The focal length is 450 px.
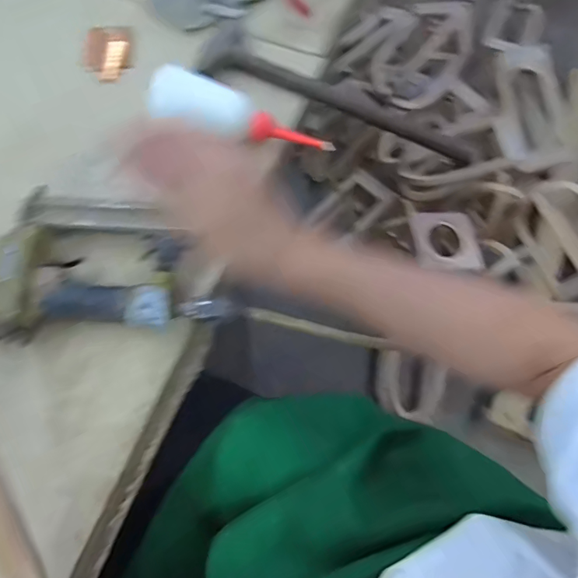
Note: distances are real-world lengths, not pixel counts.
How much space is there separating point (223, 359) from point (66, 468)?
0.641 meters

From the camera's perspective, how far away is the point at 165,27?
20.85 inches

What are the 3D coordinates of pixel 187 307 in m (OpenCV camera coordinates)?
(-0.089, 0.016, 0.387)

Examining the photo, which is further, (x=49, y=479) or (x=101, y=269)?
(x=101, y=269)

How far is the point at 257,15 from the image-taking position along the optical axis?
52.0 cm

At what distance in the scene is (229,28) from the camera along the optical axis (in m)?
0.519

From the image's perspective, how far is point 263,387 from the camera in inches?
40.17

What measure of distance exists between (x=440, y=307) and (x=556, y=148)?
0.924 meters

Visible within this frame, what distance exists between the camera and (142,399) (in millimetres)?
392

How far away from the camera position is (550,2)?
166.0 cm

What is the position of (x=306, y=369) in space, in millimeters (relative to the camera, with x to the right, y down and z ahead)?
(35, 179, 1018)

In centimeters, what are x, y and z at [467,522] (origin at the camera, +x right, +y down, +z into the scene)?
(11.7, 15.5, 31.3)

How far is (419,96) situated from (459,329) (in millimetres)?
1134

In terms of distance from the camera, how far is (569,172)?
107.9 cm

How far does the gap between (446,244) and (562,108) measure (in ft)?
1.241

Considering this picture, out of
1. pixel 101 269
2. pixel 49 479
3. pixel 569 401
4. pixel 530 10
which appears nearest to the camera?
pixel 569 401

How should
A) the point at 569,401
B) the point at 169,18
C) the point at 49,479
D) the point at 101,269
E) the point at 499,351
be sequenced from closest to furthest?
1. the point at 569,401
2. the point at 499,351
3. the point at 49,479
4. the point at 101,269
5. the point at 169,18

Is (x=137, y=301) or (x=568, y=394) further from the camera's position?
(x=137, y=301)

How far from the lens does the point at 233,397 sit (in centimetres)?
57.4

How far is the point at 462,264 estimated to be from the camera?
0.885 metres

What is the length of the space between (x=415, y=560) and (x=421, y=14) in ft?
3.987

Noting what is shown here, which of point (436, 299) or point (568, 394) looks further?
point (436, 299)

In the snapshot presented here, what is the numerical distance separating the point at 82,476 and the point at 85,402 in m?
0.061
